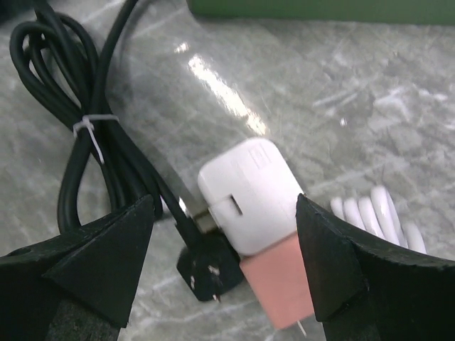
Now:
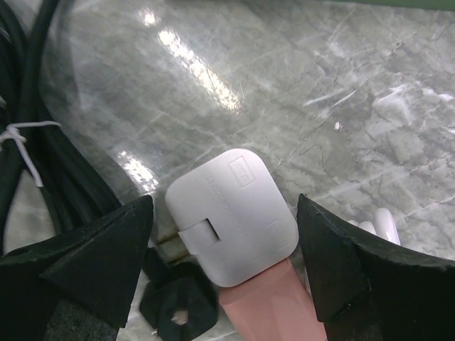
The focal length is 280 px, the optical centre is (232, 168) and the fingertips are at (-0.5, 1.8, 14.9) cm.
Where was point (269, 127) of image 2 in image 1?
[283, 123]
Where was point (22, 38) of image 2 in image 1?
[95, 56]
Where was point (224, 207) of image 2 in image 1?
[245, 187]
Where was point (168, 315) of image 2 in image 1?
[201, 274]
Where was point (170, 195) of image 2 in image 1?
[201, 178]
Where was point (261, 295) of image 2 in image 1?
[276, 260]
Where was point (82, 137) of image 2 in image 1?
[133, 132]
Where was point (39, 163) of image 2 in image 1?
[102, 147]
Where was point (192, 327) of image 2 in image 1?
[221, 284]
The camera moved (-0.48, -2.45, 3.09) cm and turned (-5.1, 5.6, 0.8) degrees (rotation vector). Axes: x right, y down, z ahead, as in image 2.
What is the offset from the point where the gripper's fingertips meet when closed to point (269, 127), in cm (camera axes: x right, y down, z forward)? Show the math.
In image 1: (283, 123)
Lens distortion: small
Corrected for the turn = (283, 123) rotated by (5.1, -5.6, -0.8) degrees = (255, 97)
Shift in y = 97 - 127 = -30 px
Pixels from centre = 97 - 168 = -71 px
Depth = (focal length × move down - pixels from centre × move ahead) / shift = (280 × (-2.45) - (-71) × 3.09) / (-30) = (-686 - (-219.39)) / (-30) = -466.61 / (-30) = 15.6 cm
Right of the camera = (x - centre x) × depth / focal length = (269 - 232) × 15.6 / 280 = 2.1 cm
Down from the camera = (y - centre y) × depth / focal length = (127 - 168) × 15.6 / 280 = -2.3 cm
From the fingertips = (right, down, depth) - fingertips = (2.1, -2.3, 15.6) - (-0.5, 1.8, 14.9) = (2.6, -4.1, 0.7) cm
Would closing now pinch that exact spot? no
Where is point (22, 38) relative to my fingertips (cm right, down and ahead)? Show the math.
In image 1: (95, 56)
Lens distortion: small
Corrected for the turn = (95, 56) rotated by (5.1, -5.6, -0.8) degrees = (50, 21)
Shift in x = 50 - 22 = 28 px
Pixels from centre = 50 - 232 = -182 px
Depth = (focal length × move right - pixels from centre × move ahead) / shift = (280 × (-0.48) - (-182) × 3.09) / 28 = (-134.4 - (-562.38)) / 28 = 427.98 / 28 = 15.3 cm
Right of the camera ≈ -11.6 cm
Down from the camera ≈ -7.2 cm
From the fingertips = (right, down, depth) - fingertips = (-11.6, -7.2, 15.3) - (-0.5, 1.8, 14.9) = (-11.1, -9.0, 0.4) cm
Would closing now pinch that exact spot? no
